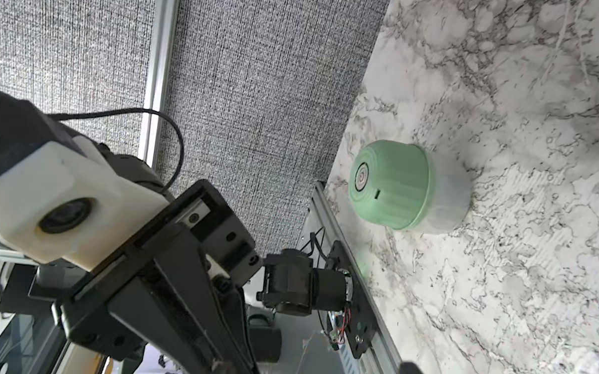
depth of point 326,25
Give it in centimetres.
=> Roughly 71cm.
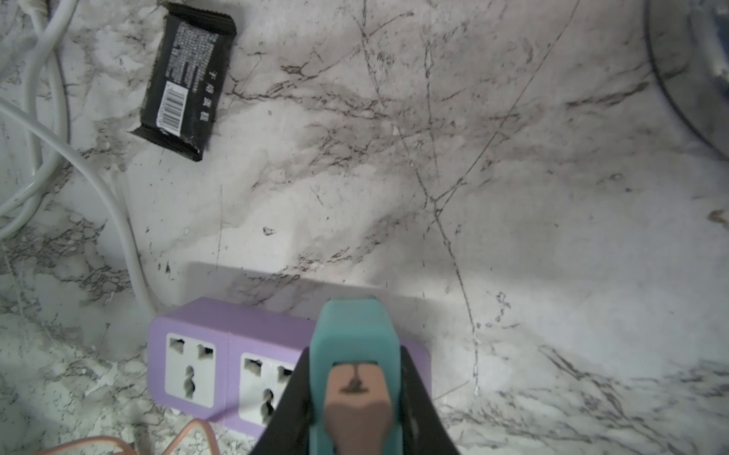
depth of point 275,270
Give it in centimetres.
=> Roughly 16cm.
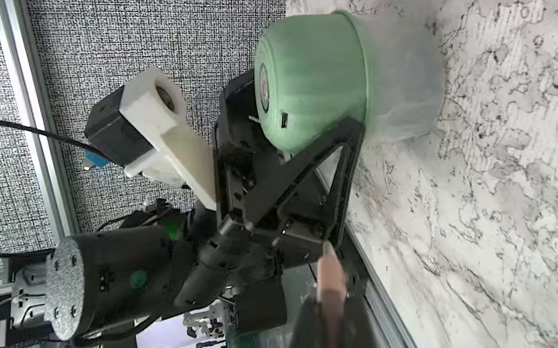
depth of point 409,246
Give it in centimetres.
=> Roughly 32cm.
